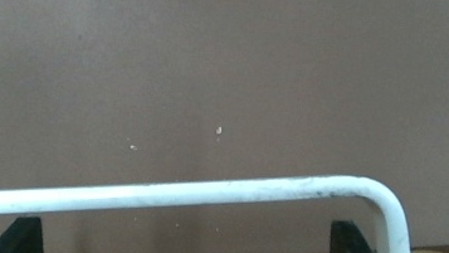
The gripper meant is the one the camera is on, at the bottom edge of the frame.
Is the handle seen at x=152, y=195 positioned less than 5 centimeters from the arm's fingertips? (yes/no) yes
